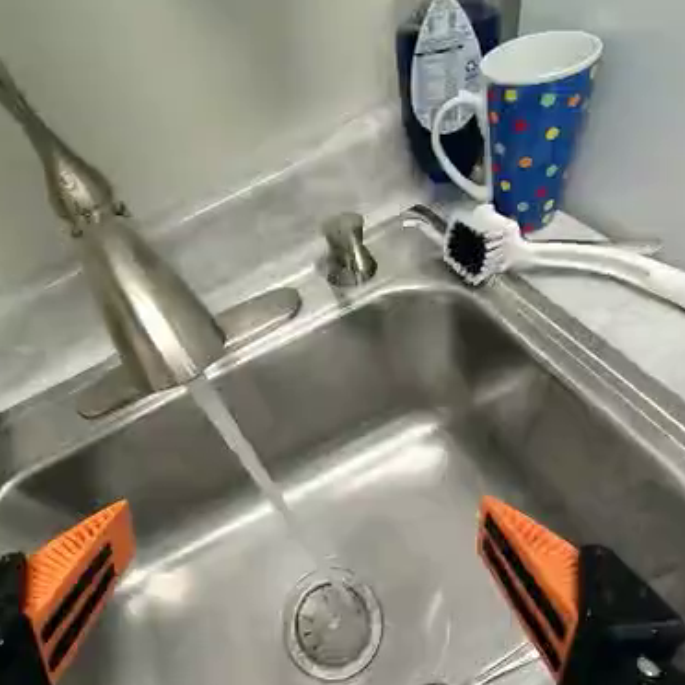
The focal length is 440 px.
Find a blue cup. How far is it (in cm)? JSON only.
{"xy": [542, 146], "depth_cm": 36.0}
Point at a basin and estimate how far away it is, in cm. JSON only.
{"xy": [431, 586], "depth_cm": 47.6}
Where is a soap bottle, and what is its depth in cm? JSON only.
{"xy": [446, 67], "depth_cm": 38.5}
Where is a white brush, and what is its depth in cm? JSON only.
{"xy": [671, 284], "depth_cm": 33.8}
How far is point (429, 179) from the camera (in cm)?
48.8
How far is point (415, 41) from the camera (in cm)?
38.0
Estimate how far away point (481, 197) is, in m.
0.43
